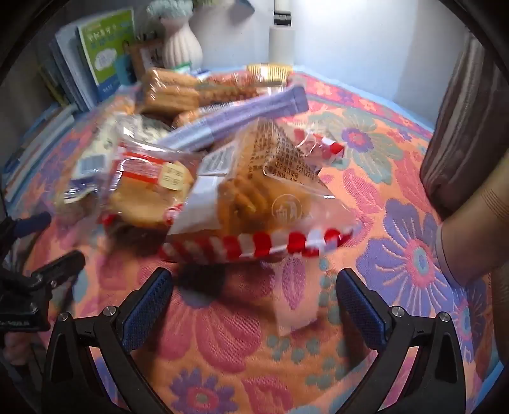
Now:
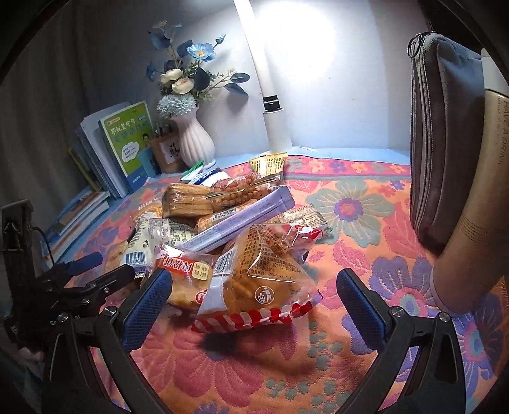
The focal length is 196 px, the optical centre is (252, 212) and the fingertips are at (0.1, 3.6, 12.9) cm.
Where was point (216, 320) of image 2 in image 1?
[197, 244]
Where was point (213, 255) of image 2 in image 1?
[196, 155]
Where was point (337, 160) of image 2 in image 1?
[345, 90]
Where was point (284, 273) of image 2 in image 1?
[310, 183]
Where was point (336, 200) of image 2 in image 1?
[344, 127]
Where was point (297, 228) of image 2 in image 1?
[314, 137]
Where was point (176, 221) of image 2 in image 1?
[150, 117]
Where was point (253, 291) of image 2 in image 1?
[263, 204]
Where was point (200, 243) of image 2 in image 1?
[181, 140]
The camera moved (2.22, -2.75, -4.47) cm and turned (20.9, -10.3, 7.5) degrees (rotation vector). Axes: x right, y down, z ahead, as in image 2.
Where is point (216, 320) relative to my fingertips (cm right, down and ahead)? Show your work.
Same point in image 1: (197, 244)
Lens distortion: too large to triangulate
Depth ~ 12.5 cm
Right of the camera ~ -2.6 cm
Down from the camera ~ 7.8 cm
Offset = (right, down, depth) - fingertips = (-2.6, 7.8, 12.5) - (0.1, 3.6, 12.9) = (-2.7, 4.2, -0.4) cm
Between the fingers? no
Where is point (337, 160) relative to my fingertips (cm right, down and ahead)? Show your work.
Same point in image 1: (345, 90)
Lens distortion: too large to triangulate
Depth ~ 30.9 cm
Right of the camera ~ 14.8 cm
Down from the camera ~ -9.1 cm
Offset = (right, down, depth) - fingertips = (14.8, -9.1, 30.9) - (0.1, 3.6, 12.9) = (14.7, -12.7, 18.0) cm
Between the fingers? no
